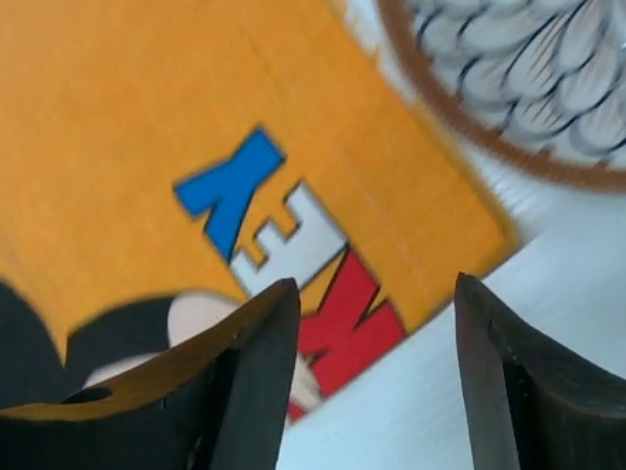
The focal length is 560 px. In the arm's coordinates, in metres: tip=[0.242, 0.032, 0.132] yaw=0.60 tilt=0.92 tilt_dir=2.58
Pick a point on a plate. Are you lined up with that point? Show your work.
Plate: at (606, 31)
Going straight down, the gripper lands at: (505, 247)
Gap right in the image: about 0.043 m
Gap up in the image: about 0.088 m
Image right, in the arm's axes = (cos(yaw), sin(yaw)) = (cos(0.60), sin(0.60)) = (0.825, 0.565)
Image up, in the arm's axes = (-sin(yaw), cos(yaw)) = (-0.565, 0.825)
Move = gap right * image right + gap up * image up = 0.043 * (0.825, 0.565) + 0.088 * (-0.565, 0.825) = (-0.014, 0.097) m
Target = tip + move = (0.242, 0.032) + (-0.014, 0.097) = (0.228, 0.129) m
Distance to move = sqrt((-0.014)^2 + 0.097^2) = 0.098 m
Lined up (within 0.02 m)? 0.098 >= 0.02, so no
